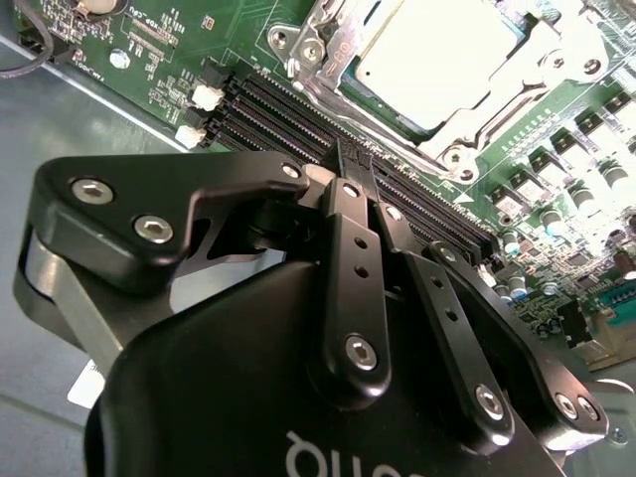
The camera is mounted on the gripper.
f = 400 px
How far is the spot at [627, 261] from where the picture was taken? -> About 180 mm
whats closer to the camera the spot at [160, 425] or the cpu at [437, 54] -> The spot at [160, 425]
How far off is the spot at [133, 322] from whoever took this picture? -> About 69 mm
Of the spot at [541, 199] and the spot at [154, 204], which lies nearer to the camera? -> The spot at [154, 204]
Tell me the distance between the camera and the spot at [48, 24]. -> About 160 mm
what's the real distance the spot at [154, 204] to the cpu at [437, 54] -> About 109 mm
Estimate the true distance between the spot at [160, 425] and the spot at [541, 199]. -> About 176 mm
Tell me how far into the scene the spot at [108, 281] sits, measured from the camera. -> About 71 mm
